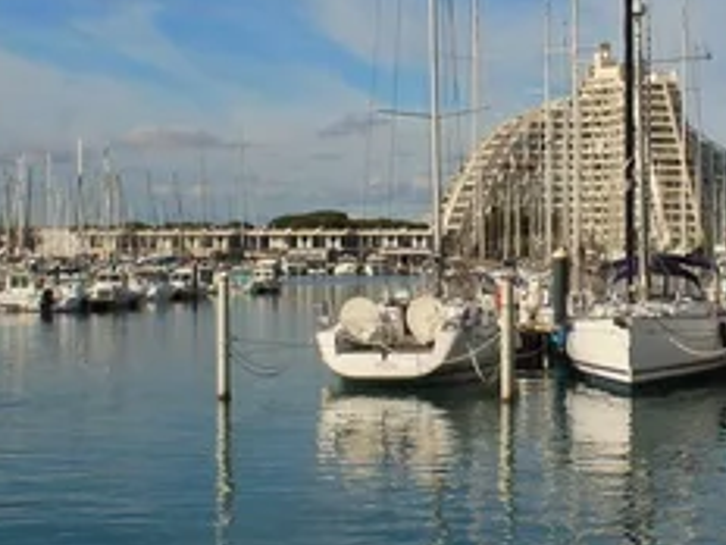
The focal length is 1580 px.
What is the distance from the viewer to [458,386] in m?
39.1

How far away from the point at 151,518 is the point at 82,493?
9.27 feet

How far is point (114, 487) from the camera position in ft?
84.4

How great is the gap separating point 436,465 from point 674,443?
5.26 meters

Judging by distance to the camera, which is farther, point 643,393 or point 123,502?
point 643,393

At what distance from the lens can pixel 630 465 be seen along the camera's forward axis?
27.1 meters

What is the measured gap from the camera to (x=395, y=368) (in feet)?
126

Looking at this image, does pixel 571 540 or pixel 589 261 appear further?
pixel 589 261

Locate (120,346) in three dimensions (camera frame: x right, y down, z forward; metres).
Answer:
(-10.02, 3.01, 66.38)

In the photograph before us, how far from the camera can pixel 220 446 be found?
30.8 meters

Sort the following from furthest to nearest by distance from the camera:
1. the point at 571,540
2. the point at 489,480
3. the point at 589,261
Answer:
the point at 589,261 → the point at 489,480 → the point at 571,540

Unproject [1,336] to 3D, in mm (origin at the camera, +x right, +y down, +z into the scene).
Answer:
(-16330, 2860, 72817)

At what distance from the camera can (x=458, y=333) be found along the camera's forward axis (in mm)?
38500

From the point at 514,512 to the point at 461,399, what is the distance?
14.8 m

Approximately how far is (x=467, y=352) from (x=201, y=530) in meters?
18.0

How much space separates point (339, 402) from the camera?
1500 inches

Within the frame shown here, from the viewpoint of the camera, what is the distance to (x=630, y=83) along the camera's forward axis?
1629 inches

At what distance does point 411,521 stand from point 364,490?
2821 millimetres

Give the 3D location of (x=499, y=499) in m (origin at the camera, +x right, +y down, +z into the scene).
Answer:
(2.04, 3.37, 23.66)

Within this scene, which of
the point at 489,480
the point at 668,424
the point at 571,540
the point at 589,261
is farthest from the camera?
the point at 589,261

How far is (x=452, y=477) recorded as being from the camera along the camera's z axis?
25.9 meters

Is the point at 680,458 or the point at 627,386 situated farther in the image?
the point at 627,386

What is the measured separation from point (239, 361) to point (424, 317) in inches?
669
